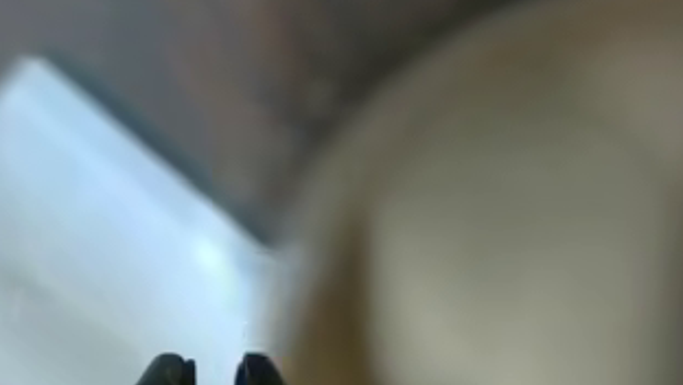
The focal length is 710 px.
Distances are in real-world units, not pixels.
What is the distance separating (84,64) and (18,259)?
0.051 metres

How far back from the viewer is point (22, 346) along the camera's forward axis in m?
0.170

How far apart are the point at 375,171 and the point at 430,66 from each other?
2.9 centimetres

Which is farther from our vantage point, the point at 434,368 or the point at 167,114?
the point at 434,368

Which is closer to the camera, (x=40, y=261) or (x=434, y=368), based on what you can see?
(x=40, y=261)

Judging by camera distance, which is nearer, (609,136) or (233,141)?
(233,141)

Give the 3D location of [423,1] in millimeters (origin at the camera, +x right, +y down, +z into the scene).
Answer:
(19, -47, 176)

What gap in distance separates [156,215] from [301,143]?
0.040 metres

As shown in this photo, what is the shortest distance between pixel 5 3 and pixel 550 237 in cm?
14.6

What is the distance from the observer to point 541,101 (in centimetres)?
18.7

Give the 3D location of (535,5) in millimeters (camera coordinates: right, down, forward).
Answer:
(47, -47, 185)

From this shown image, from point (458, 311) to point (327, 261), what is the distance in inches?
1.44

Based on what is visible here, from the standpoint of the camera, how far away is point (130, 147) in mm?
165

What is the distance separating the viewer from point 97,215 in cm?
16.7

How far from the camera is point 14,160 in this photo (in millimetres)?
158

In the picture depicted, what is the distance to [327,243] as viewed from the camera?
184mm

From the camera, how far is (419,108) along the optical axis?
18.1 cm

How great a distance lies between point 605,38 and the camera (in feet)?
0.617

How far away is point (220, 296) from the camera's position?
0.597 feet

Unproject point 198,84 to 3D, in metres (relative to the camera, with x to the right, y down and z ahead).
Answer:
(-0.034, -0.026, 0.165)

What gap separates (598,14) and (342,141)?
7.1cm
